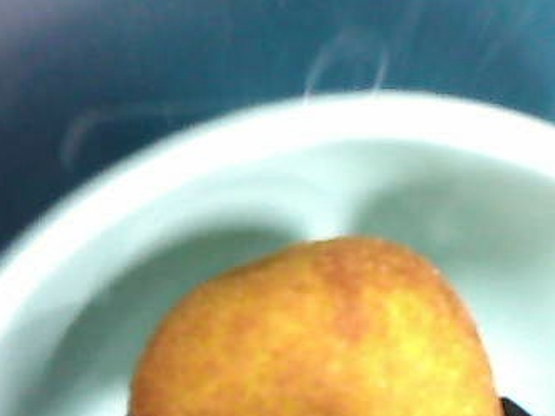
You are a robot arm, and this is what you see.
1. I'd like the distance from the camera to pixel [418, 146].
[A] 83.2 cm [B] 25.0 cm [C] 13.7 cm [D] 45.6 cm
[C] 13.7 cm
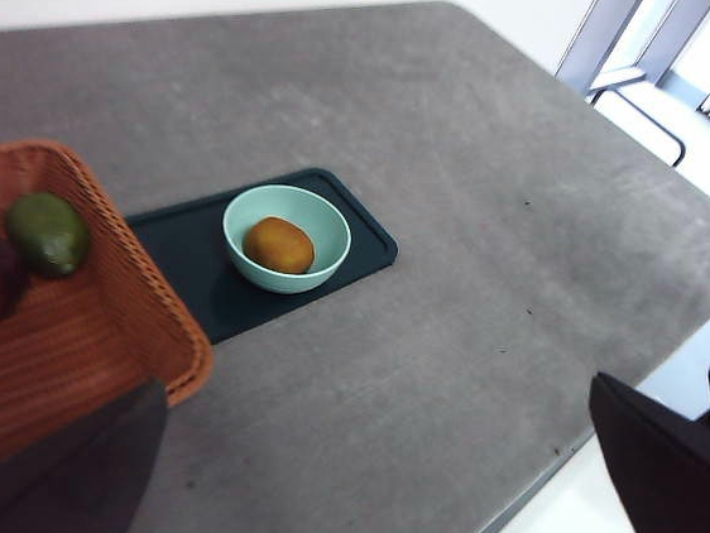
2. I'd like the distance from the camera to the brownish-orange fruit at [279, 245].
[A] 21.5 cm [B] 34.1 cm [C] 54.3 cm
[C] 54.3 cm
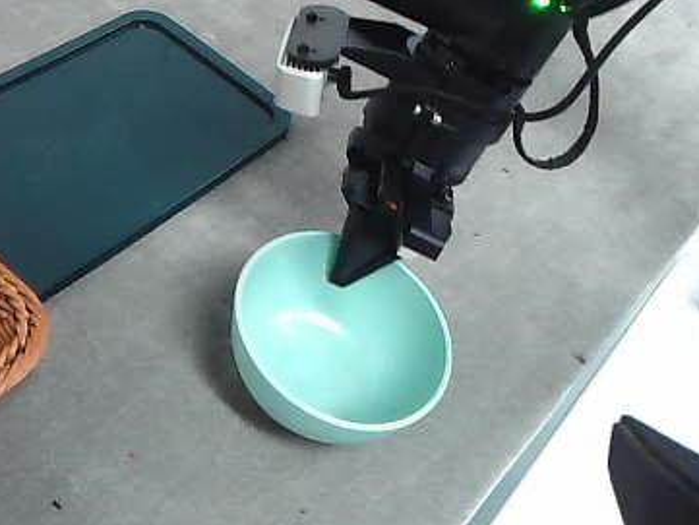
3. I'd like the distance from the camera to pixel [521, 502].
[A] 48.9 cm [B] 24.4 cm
[A] 48.9 cm
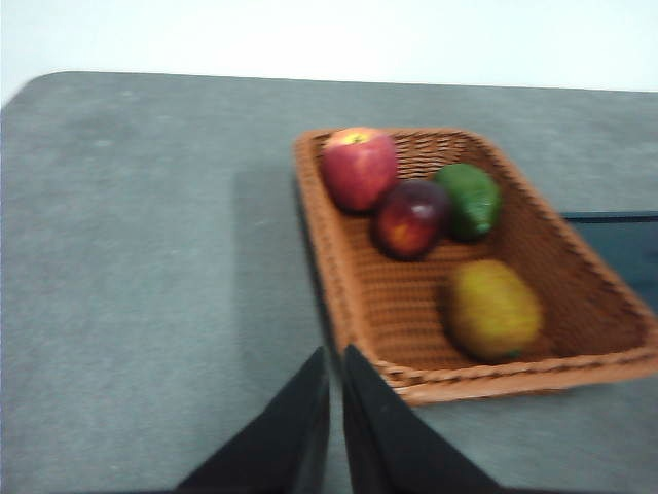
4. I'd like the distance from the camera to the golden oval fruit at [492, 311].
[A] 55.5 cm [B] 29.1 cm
[B] 29.1 cm
